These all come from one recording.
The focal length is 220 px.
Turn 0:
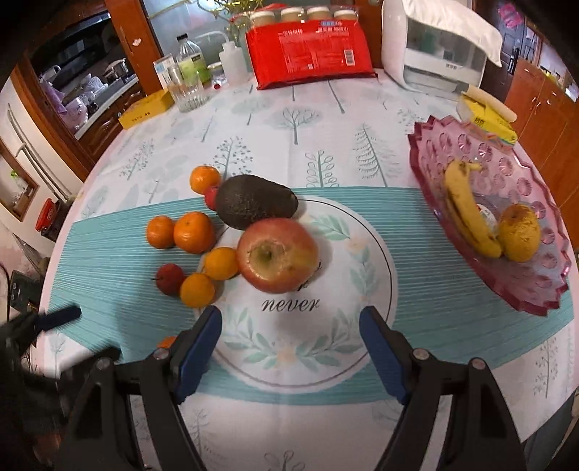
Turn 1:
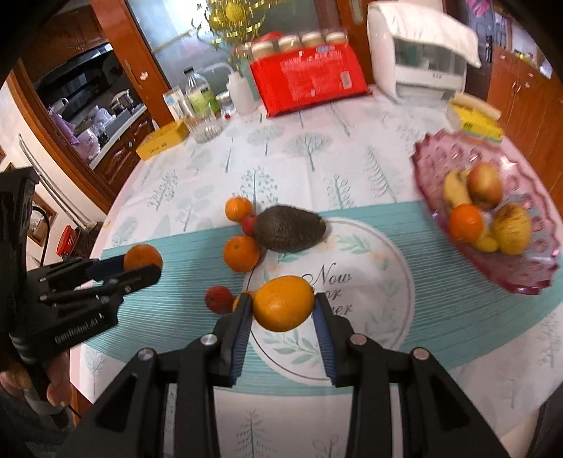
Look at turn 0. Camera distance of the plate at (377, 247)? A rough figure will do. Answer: 22 cm
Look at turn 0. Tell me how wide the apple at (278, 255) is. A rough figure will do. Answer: 6 cm
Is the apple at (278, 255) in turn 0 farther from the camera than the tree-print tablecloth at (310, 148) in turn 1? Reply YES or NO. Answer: NO
